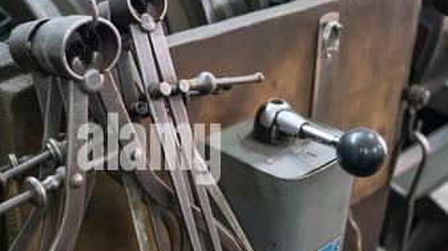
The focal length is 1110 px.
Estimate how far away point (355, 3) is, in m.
0.924
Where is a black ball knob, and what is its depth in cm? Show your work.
Pixel: (360, 152)
Endpoints: (336, 145), (384, 160)
Apparent span = √((384 − 336)² + (160 − 145)²) = 50 px
True span ≈ 3.2 cm
Depth = focal length × true span ÷ apparent span = 1110 × 3.2 ÷ 50 = 71.0 cm
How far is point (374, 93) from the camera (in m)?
0.997
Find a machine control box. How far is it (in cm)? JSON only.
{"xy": [286, 209], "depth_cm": 79.9}
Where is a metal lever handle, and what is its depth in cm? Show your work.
Pixel: (346, 144)
Endpoints: (257, 114), (384, 160)
Apparent span = √((384 − 257)² + (160 − 114)²) = 135 px
True span ≈ 9.1 cm
Depth = focal length × true span ÷ apparent span = 1110 × 9.1 ÷ 135 = 74.8 cm
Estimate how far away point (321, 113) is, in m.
0.945
